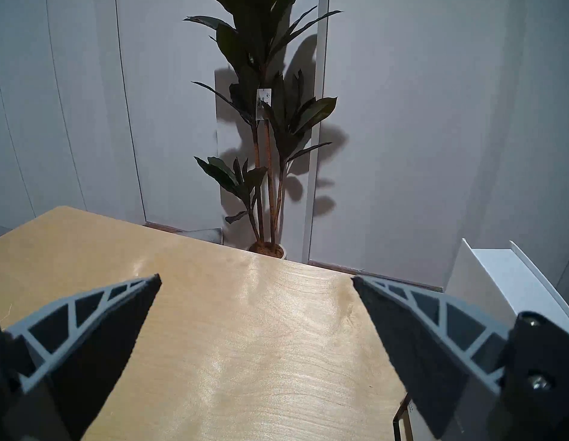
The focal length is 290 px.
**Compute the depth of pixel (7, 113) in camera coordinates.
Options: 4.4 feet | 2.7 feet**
4.4 feet

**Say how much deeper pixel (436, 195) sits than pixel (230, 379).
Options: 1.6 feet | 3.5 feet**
3.5 feet

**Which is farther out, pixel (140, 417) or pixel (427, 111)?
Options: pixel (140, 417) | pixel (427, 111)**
pixel (427, 111)

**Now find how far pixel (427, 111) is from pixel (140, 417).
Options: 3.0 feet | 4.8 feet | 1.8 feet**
4.8 feet

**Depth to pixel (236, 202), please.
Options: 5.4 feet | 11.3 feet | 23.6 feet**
5.4 feet

